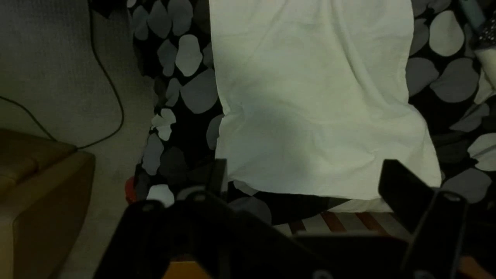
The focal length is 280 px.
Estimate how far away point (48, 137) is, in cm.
133.2
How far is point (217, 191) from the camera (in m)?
0.126
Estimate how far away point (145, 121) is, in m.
1.333
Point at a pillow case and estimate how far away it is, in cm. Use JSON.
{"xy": [318, 97], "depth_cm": 56.9}
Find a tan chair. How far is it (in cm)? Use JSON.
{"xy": [42, 201], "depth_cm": 93.2}
